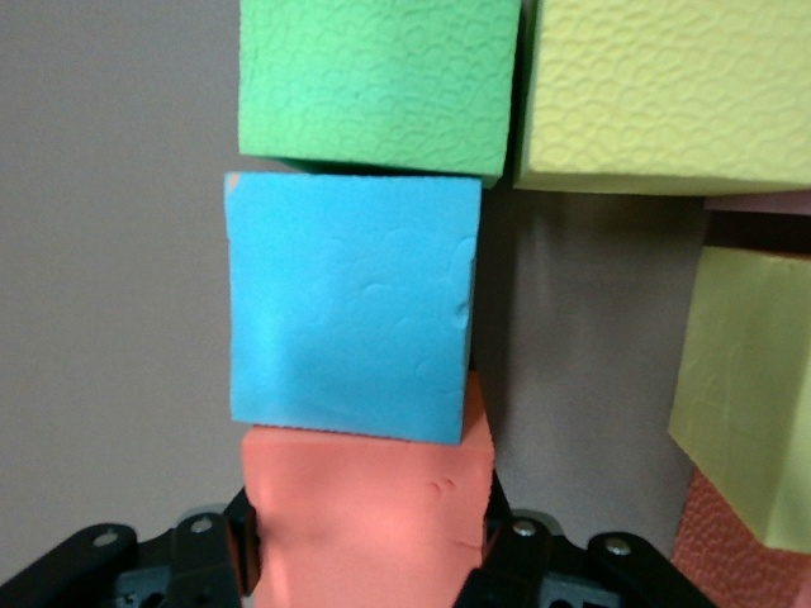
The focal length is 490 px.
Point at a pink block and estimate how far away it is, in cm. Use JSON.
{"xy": [373, 522], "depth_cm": 12.4}
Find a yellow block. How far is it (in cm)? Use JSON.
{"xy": [741, 408], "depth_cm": 12.2}
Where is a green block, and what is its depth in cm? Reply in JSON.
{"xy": [384, 82], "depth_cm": 10.2}
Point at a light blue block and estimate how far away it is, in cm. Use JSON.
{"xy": [352, 266], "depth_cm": 11.3}
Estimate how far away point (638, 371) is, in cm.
16.2
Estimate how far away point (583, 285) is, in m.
0.16
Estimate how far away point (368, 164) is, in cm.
10.9
